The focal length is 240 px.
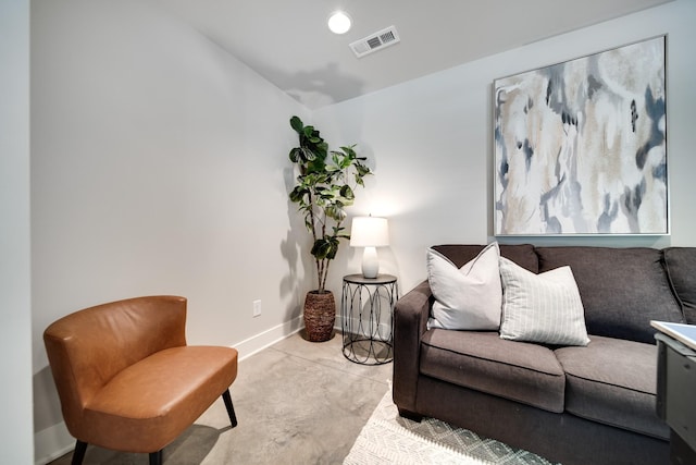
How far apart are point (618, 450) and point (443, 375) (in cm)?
66

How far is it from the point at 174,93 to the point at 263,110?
768 millimetres

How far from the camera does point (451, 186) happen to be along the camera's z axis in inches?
83.8

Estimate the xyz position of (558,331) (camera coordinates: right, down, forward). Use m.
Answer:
(1.09, 0.51, 1.26)

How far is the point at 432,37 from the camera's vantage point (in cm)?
183

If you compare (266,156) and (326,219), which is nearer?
(266,156)

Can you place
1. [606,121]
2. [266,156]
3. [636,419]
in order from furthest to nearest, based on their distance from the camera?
[266,156] → [606,121] → [636,419]

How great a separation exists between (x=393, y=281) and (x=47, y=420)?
2014 mm

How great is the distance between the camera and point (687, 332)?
2.06 ft

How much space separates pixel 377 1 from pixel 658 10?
5.84 feet

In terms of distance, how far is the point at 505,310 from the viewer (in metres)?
1.41

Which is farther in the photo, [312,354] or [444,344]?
[312,354]

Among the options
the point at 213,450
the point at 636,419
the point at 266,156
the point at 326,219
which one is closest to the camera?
the point at 636,419

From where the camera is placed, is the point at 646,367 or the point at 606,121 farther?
the point at 606,121

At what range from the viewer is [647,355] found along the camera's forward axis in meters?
1.10

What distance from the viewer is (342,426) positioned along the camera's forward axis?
1312 millimetres

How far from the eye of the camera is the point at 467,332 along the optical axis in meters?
1.41

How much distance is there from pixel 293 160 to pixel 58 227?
171cm

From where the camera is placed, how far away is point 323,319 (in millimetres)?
2305

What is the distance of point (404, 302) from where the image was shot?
4.58 ft

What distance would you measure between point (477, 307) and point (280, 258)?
1762 millimetres

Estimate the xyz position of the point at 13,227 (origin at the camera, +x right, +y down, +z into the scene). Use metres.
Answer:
(-0.96, -0.02, 0.70)

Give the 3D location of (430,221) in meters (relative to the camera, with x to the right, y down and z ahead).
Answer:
(0.75, -0.10, 2.22)
